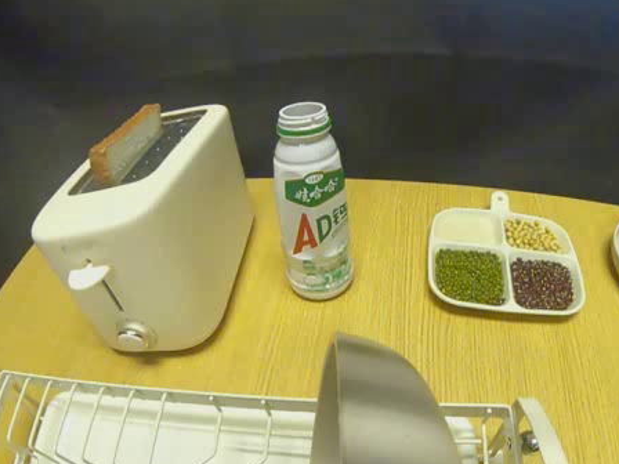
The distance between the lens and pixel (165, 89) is 59.9cm.
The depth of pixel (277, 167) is 32.8cm.
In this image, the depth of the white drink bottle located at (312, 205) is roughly 33.5cm.
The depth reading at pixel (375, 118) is 63.3cm.
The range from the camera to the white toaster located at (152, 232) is 29.1cm.
